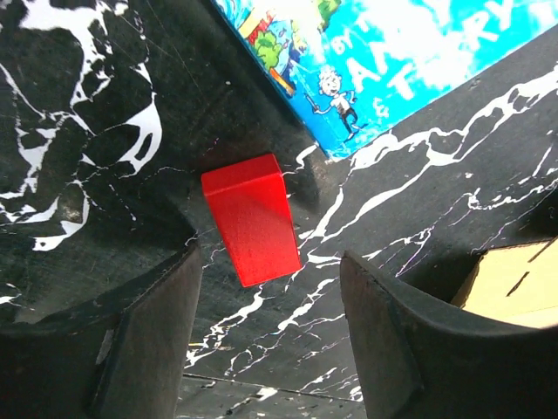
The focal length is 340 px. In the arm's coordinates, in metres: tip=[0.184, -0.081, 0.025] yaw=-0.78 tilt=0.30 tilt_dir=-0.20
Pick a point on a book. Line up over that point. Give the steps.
Book: at (392, 52)
Going straight down, the gripper lands at: (268, 255)
Error right in the picture: about 0.030 m
Error up in the picture: about 0.085 m
Picture right, in the arm's axes = (cos(yaw), sin(yaw)) = (cos(-0.78), sin(-0.78)) = (0.711, -0.703)
Picture up, in the arm's axes = (-sin(yaw), cos(yaw)) = (0.703, 0.711)
Move = error right * picture right + error up * picture up = 0.030 * (0.711, -0.703) + 0.085 * (0.703, 0.711) = (0.081, 0.039) m
New position = tip + move = (0.184, -0.081) + (0.081, 0.039) = (0.265, -0.042) m
Distance to move = sqrt(0.081^2 + 0.039^2) = 0.090 m
Lined up to begin with (within 0.02 m)? 0.090 >= 0.02, so no
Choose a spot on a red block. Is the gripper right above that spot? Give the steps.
Red block: at (254, 219)
Going straight down, the gripper lands at: (268, 255)
Error right in the picture: about -0.007 m
Error up in the picture: about 0.024 m
Picture right, in the arm's axes = (cos(yaw), sin(yaw)) = (cos(-0.78), sin(-0.78)) = (0.711, -0.703)
Picture up, in the arm's axes = (-sin(yaw), cos(yaw)) = (0.703, 0.711)
Move = error right * picture right + error up * picture up = -0.007 * (0.711, -0.703) + 0.024 * (0.703, 0.711) = (0.012, 0.022) m
New position = tip + move = (0.184, -0.081) + (0.012, 0.022) = (0.196, -0.059) m
Distance to move = sqrt(0.012^2 + 0.022^2) = 0.025 m
Lined up (within 0.02 m)? 0.025 >= 0.02, so no
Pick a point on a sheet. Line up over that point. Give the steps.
Sheet: at (514, 279)
Going straight down, the gripper lands at: (268, 255)
Error right in the picture: about 0.184 m
Error up in the picture: about -0.087 m
Picture right, in the arm's axes = (cos(yaw), sin(yaw)) = (cos(-0.78), sin(-0.78)) = (0.711, -0.703)
Picture up, in the arm's axes = (-sin(yaw), cos(yaw)) = (0.703, 0.711)
Move = error right * picture right + error up * picture up = 0.184 * (0.711, -0.703) + (-0.087) * (0.703, 0.711) = (0.070, -0.191) m
New position = tip + move = (0.184, -0.081) + (0.070, -0.191) = (0.254, -0.272) m
Distance to move = sqrt(0.070^2 + (-0.191)^2) = 0.203 m
Lined up to begin with (within 0.02 m)? 0.203 >= 0.02, so no
